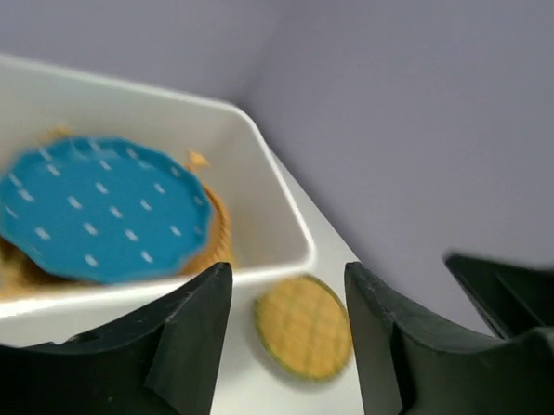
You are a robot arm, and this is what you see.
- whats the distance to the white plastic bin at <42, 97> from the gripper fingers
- 39.0 centimeters.
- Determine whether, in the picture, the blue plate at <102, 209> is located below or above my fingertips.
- Above.
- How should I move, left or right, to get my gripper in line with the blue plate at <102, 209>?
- Left.
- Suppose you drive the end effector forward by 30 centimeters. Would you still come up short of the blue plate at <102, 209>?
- No.
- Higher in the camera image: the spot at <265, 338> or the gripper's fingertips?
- The gripper's fingertips.
